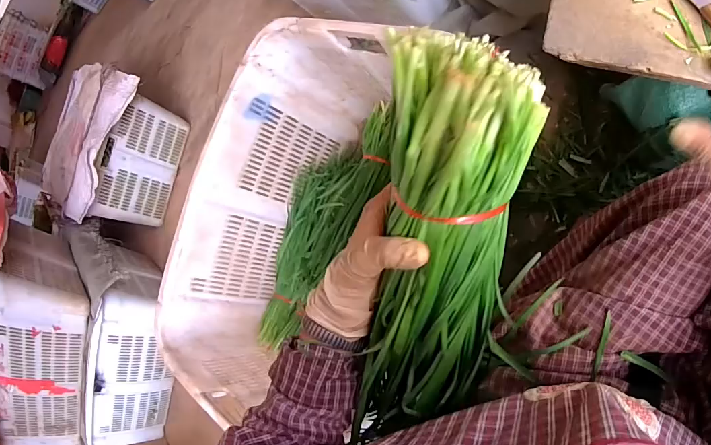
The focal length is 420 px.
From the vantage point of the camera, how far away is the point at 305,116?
891 millimetres

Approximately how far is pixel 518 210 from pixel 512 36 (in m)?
0.37

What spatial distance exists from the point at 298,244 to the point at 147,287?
1.868 ft

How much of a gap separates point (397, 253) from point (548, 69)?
667 mm

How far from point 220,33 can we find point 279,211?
3.369 feet

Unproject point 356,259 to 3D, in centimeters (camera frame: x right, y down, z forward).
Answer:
(0.1, 2.8, 31.7)

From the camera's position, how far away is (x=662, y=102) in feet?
1.32

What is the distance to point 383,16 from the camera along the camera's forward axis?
2.823ft

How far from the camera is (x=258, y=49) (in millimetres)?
719

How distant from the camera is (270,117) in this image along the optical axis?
2.642 ft

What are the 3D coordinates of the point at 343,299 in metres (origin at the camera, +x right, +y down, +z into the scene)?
(-0.011, 0.064, 0.343)

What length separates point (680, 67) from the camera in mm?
295

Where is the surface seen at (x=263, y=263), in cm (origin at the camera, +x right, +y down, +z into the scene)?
(-20.6, 9.3, 90.2)

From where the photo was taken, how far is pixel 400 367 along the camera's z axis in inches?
13.37

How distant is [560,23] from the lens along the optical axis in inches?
14.57

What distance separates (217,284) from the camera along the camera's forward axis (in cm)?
81.8
